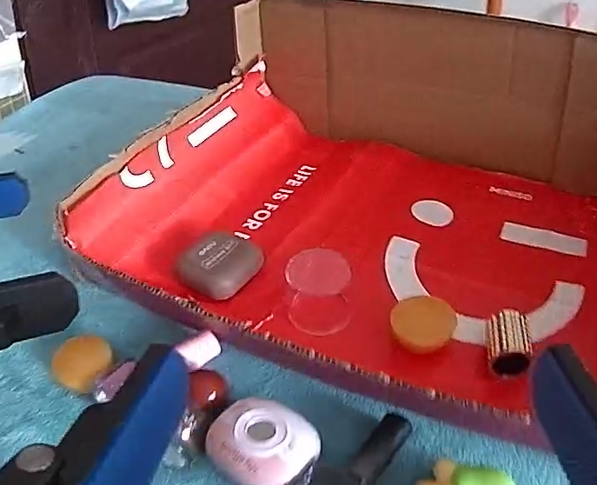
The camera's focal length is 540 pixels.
What's the range from the camera to the spot at [353, 156]? [cm] 46.1 cm.
Tell me whether the spot at [475, 3] is closer to the camera than the spot at [295, 150]. (yes/no) No.
Estimate how far from the lens the spot at [285, 128] is. [cm] 49.0 cm.
What is the depth value of the spot at [491, 75]? [cm] 38.8 cm.
distance from camera to the spot at [480, 72]? [cm] 39.1 cm.
Distance of the spot at [285, 128] relative to the spot at [480, 72]? [cm] 18.8 cm.
i need the depth for the spot at [596, 255]
[cm] 34.0 cm.
